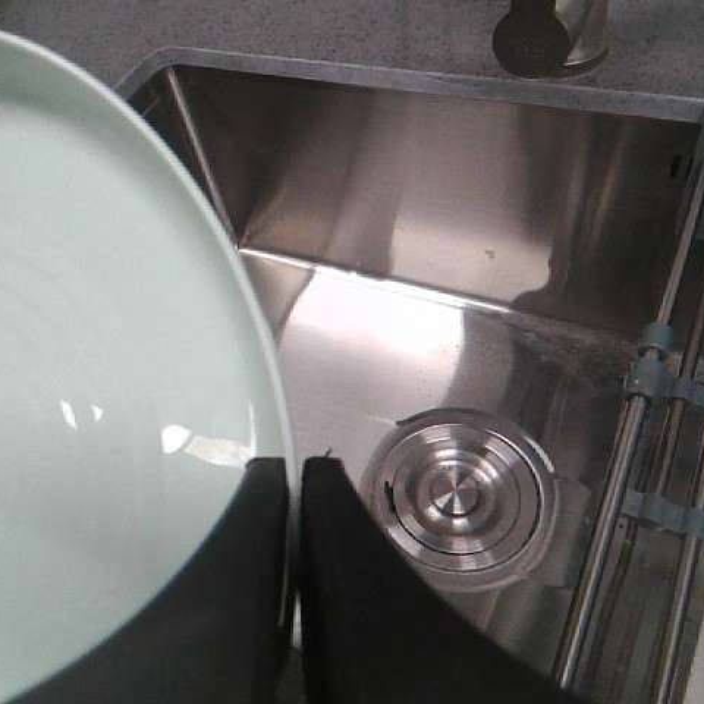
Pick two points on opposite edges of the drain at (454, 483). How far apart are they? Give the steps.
Actual size: about 13.3 cm
Opposite edges: (393, 431), (538, 555)
Size in pixels = sqrt((538 - 393)^2 + (555 - 431)^2) = 191 px
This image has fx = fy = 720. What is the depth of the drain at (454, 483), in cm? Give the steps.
Depth = focal length * actual size / size in pixels = 720 * 13.3 / 191 = 50.1 cm
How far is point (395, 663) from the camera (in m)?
0.064
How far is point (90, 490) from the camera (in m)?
0.163
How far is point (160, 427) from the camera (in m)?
0.162
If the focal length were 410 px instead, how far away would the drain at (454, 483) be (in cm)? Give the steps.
Depth = focal length * actual size / size in pixels = 410 * 13.3 / 191 = 28.5 cm
